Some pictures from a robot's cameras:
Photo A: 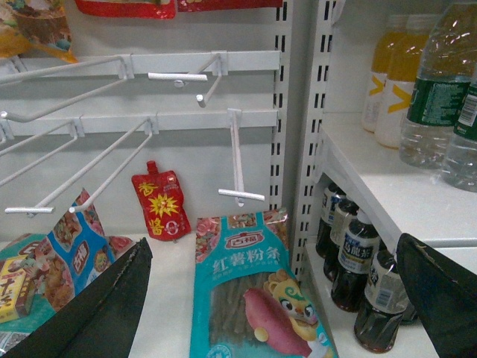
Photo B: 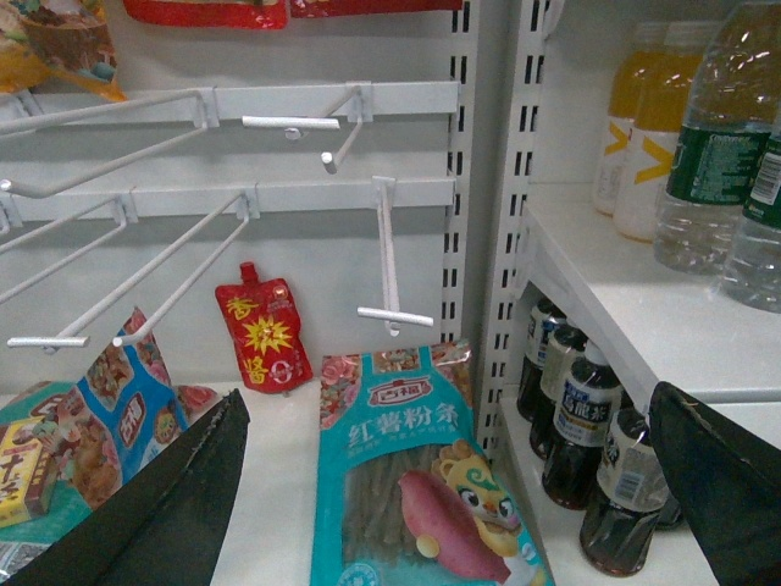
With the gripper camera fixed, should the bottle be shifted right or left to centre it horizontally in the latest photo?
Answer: Left
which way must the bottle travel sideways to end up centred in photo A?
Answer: Left
